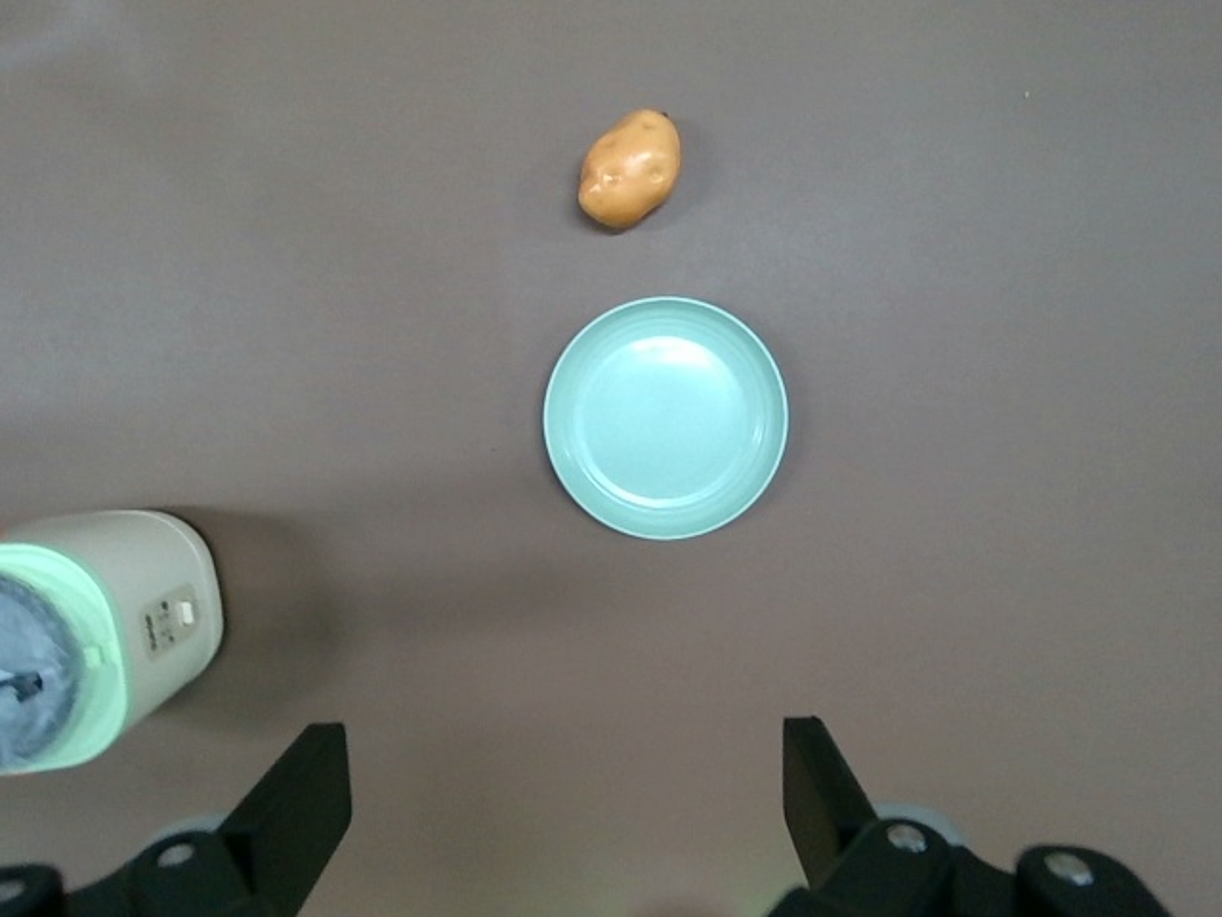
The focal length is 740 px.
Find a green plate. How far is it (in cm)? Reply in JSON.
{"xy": [663, 405], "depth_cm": 61.2}
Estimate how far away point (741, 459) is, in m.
0.615
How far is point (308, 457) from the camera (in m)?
0.633
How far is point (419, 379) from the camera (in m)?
0.622
